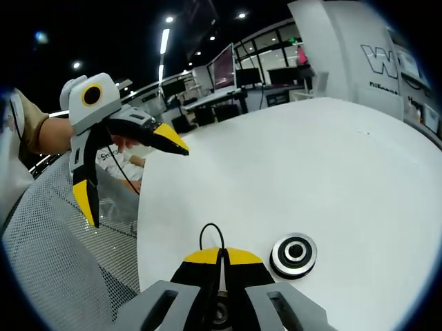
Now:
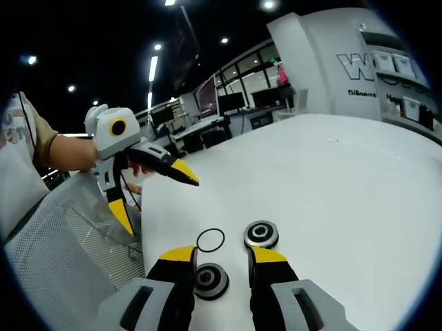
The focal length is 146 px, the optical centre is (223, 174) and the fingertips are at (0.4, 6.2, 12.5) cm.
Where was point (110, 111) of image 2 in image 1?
[87, 79]
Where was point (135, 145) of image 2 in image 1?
[114, 114]
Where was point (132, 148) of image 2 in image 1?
[111, 118]
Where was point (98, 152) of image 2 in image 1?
[73, 126]
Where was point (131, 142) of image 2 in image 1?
[110, 111]
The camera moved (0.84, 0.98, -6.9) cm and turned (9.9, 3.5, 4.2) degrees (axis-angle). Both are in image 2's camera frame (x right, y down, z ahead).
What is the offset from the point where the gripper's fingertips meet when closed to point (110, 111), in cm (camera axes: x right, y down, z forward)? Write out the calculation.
Same point in image 1: (87, 79)
Lens distortion: too large to triangulate
Depth: about 15.1 cm
Right of the camera: about -16.4 cm
Down from the camera: about -9.2 cm
Offset = (right, down, depth) - fingertips = (-16.4, -9.2, 15.1) - (0.4, 6.2, 12.5) = (-16.8, -15.4, 2.6) cm
Between the fingers? no
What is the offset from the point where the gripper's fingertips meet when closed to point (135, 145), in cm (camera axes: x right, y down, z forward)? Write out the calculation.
Same point in image 1: (114, 114)
Lens distortion: too large to triangulate
Depth: about 20.0 cm
Right of the camera: about -14.1 cm
Down from the camera: about -4.7 cm
Offset = (right, down, depth) - fingertips = (-14.1, -4.7, 20.0) - (0.4, 6.2, 12.5) = (-14.5, -10.9, 7.5) cm
Between the fingers? no
